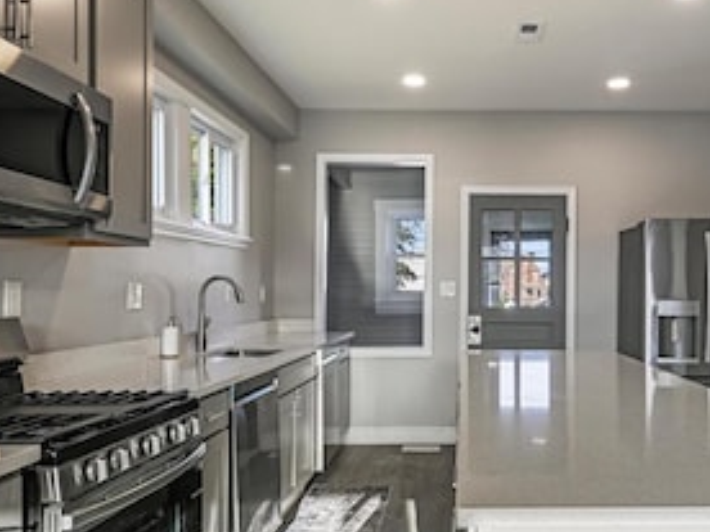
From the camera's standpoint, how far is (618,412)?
76.7 inches

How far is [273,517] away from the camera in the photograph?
11.5 ft

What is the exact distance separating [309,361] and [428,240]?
190cm

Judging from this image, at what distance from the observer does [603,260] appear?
5752mm

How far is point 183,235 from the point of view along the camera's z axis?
4.23m

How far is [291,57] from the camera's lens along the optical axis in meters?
4.73

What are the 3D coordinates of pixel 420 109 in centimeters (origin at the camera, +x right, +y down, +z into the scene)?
(52, -116, 589)

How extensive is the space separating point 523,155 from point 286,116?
1.75m

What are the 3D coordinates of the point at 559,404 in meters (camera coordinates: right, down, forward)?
(0.57, 0.39, 2.11)

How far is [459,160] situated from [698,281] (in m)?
2.01

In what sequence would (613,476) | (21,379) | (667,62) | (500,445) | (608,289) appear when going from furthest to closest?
(608,289) → (667,62) → (21,379) → (500,445) → (613,476)

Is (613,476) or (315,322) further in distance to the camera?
(315,322)

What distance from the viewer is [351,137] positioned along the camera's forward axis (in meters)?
6.04

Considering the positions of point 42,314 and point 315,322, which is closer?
point 42,314

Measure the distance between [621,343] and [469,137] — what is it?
1.92 meters

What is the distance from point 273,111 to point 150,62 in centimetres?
223

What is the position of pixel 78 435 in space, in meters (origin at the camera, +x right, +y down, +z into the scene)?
(-0.58, 0.37, 1.79)

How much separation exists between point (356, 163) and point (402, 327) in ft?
4.26

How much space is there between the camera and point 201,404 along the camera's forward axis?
8.39 feet

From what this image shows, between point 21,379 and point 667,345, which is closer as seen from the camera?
point 21,379

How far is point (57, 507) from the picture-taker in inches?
66.3

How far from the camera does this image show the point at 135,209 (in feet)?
9.45

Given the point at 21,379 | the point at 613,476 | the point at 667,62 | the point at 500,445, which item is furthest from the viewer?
the point at 667,62
